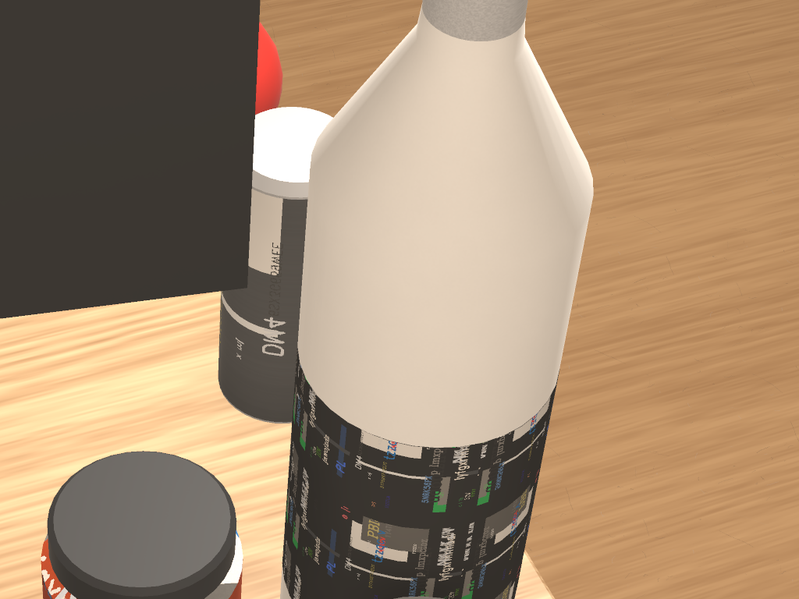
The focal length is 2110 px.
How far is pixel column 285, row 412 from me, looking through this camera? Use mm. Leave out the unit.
874
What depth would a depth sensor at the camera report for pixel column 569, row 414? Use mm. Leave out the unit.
1729
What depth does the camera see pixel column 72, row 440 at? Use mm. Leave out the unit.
868
